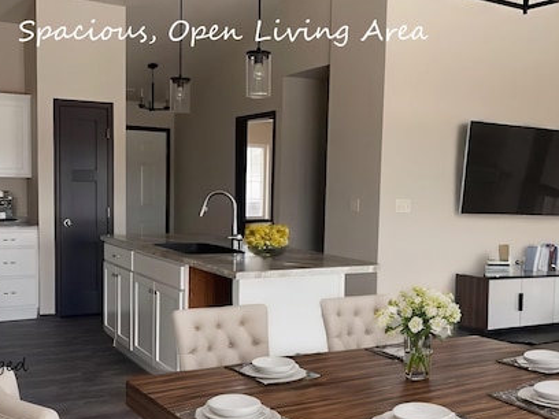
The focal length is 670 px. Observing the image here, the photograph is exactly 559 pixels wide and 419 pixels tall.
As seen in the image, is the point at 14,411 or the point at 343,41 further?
the point at 343,41

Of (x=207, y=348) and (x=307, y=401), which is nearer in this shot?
(x=307, y=401)

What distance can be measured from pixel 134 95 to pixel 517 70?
4.80 m

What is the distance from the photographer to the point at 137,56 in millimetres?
7981

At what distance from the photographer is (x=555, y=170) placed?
261 inches

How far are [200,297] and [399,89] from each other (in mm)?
2770

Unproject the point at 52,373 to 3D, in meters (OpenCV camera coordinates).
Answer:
(-1.59, 1.15, 4.53)

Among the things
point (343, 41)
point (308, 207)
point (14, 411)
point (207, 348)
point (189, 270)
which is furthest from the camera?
point (308, 207)

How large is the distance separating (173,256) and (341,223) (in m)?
2.50

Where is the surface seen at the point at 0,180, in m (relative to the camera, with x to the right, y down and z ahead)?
(-2.95, -0.31, 6.92)

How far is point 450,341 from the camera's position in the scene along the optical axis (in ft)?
8.99

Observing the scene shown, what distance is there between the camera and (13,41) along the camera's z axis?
22.8 ft

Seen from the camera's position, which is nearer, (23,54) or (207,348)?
(207,348)

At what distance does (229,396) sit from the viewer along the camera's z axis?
1779 millimetres

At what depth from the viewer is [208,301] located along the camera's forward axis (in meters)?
4.09

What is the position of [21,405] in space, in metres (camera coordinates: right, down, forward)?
(-0.52, 0.40, 1.30)

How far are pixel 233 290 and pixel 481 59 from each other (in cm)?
380

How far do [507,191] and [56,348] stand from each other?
14.0 ft

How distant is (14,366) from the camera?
466 centimetres

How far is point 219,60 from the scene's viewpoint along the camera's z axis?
829 cm

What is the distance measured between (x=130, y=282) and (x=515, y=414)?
11.1ft

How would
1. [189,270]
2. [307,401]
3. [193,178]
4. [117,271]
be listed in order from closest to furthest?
[307,401], [189,270], [117,271], [193,178]

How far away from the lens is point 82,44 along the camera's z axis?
6.55 m
